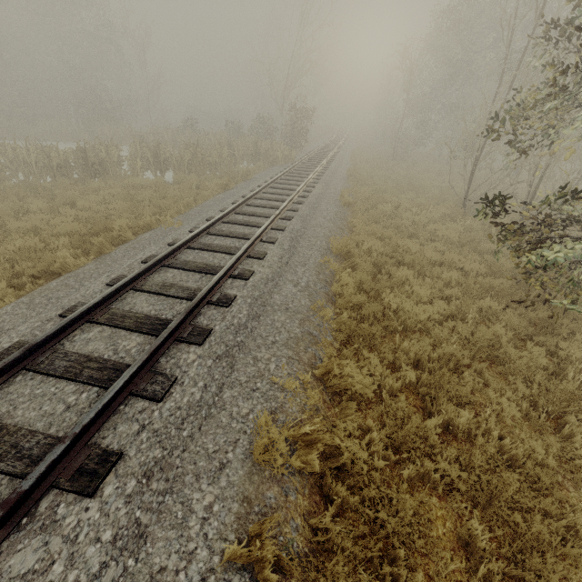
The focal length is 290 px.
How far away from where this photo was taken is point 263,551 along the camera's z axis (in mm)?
2342

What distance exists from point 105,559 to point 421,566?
2.90 meters

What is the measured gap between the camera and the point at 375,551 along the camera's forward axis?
2.73 m

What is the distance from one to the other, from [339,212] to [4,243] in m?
10.3

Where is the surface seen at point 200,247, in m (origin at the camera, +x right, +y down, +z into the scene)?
(-2.25, -1.07, 7.23)

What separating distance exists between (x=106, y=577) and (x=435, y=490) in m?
3.38

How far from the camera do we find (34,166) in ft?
45.3

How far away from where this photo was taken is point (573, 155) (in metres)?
10.2

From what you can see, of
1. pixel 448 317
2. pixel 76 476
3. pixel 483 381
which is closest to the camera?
pixel 76 476

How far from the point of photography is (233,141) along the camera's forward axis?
70.3ft

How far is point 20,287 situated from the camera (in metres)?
6.54

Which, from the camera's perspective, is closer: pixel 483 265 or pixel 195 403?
pixel 195 403

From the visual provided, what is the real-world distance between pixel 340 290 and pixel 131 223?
7255 millimetres

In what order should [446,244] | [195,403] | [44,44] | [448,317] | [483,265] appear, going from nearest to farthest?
[195,403], [448,317], [483,265], [446,244], [44,44]

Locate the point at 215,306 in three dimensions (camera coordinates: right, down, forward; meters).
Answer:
(-1.35, 0.29, 5.25)

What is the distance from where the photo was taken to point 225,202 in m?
11.2

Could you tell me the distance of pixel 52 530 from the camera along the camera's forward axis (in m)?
2.42

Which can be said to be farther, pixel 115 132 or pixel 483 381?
pixel 115 132

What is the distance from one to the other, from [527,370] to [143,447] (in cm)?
576

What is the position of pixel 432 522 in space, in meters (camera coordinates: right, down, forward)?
(1.56, 2.55, 3.20)

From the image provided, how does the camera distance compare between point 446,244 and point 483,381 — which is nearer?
point 483,381

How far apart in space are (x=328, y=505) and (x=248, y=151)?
22.6 m

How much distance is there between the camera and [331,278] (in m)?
6.99
